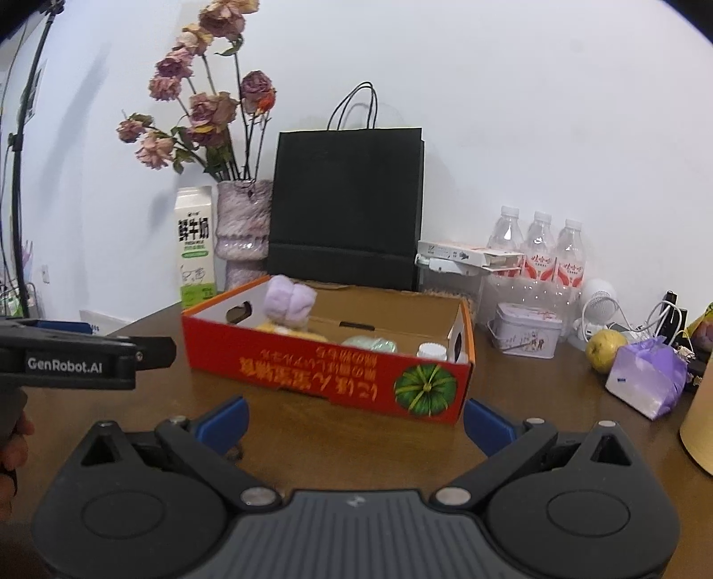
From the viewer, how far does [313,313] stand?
55.5cm

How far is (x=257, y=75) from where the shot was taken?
39.5cm

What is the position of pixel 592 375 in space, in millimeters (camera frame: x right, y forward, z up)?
(355, 406, -83)

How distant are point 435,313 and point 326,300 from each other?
17.6cm

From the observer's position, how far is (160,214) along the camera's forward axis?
0.73 metres

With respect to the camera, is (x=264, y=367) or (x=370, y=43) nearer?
(x=264, y=367)

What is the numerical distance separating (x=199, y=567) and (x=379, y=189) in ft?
1.64

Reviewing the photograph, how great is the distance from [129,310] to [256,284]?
0.66 metres

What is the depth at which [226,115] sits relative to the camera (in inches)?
16.57

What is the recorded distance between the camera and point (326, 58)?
0.51m

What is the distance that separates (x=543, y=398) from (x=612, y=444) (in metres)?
0.33

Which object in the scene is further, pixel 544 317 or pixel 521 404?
pixel 544 317

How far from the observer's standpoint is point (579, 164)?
0.46 meters

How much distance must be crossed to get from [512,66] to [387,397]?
0.62 m

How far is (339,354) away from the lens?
1.012 ft

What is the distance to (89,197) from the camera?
2.579 ft

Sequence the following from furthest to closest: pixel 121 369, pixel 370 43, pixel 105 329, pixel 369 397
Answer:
pixel 105 329 > pixel 370 43 > pixel 369 397 > pixel 121 369

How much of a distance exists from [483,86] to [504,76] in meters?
0.05

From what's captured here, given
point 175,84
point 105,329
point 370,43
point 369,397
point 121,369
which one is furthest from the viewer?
point 105,329

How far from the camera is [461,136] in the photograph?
0.51 meters

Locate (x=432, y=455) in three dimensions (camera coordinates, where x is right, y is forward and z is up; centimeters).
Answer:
(6.5, 26.5, -11.7)

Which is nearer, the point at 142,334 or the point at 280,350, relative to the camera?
the point at 280,350

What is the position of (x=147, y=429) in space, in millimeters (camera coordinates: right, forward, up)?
(-202, 260, -104)
